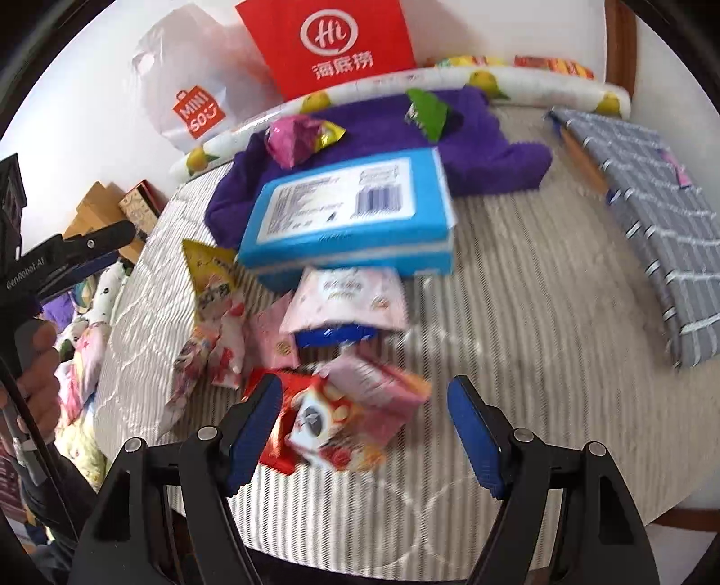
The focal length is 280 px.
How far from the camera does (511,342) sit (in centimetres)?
16.7

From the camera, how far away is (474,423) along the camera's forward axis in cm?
8.3

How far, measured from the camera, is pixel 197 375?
0.201 m

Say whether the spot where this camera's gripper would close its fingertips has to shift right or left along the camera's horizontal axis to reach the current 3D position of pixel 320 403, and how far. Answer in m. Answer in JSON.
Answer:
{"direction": "left", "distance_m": 0.024}

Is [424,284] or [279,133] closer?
[424,284]

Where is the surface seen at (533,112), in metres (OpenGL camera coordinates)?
(0.256, 0.296, -0.287)

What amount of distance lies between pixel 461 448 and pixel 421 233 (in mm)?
134

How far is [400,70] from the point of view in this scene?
1.024 ft

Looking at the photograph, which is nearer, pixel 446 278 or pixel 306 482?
pixel 306 482

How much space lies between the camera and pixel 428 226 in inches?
6.19

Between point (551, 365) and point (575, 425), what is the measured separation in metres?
0.046

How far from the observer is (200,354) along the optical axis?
0.201 meters

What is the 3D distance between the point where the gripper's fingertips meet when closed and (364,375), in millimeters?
8

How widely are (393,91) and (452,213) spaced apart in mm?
289

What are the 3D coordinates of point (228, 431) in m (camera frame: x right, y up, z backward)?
(-0.042, -0.039, -0.072)

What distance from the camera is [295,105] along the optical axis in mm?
330

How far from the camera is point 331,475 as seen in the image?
158 millimetres

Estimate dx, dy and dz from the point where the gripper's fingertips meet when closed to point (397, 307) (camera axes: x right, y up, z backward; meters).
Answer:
(0.019, 0.035, -0.040)

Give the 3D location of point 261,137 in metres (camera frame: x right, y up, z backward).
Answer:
(-0.163, 0.263, -0.354)

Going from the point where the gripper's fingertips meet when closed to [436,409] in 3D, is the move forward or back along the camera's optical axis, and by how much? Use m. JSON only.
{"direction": "forward", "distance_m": 0.033}

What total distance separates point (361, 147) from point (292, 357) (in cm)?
27.3

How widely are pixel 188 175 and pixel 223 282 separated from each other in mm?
375

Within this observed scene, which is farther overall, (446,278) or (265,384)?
(446,278)

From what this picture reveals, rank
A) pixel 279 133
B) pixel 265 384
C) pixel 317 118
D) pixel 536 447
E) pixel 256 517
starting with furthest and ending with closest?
pixel 317 118, pixel 279 133, pixel 256 517, pixel 265 384, pixel 536 447

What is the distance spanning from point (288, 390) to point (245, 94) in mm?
468

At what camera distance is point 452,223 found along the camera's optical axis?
0.507ft

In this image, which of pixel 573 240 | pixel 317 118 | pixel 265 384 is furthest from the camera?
pixel 317 118
